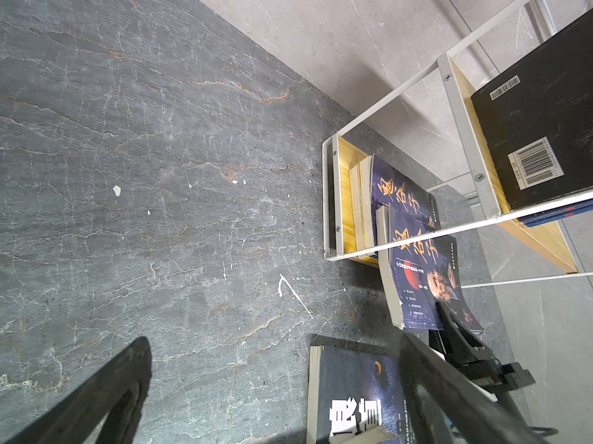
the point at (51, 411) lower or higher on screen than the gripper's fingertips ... lower
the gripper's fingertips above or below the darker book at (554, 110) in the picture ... below
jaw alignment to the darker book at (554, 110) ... 9.6 in to the right, 2.6 in up
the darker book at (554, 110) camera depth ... 8.5 in
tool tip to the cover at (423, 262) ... 12.9 in
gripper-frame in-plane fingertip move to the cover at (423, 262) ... 8.1 in to the right, 5.0 in down
